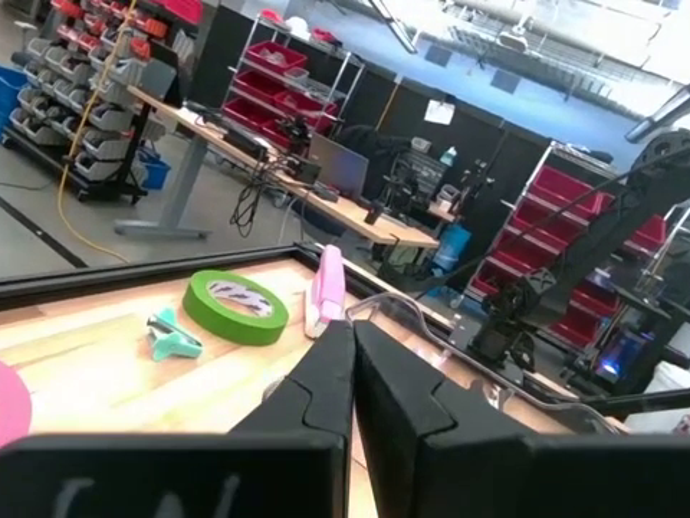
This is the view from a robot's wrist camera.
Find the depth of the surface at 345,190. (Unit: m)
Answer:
2.365 m
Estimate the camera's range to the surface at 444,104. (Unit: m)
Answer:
4.991 m
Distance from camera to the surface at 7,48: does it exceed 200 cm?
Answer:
Yes
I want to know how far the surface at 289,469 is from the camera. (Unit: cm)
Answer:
3.4 cm
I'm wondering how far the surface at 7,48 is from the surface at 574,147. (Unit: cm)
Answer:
611.2 cm
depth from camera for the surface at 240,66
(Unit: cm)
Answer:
531.0 cm
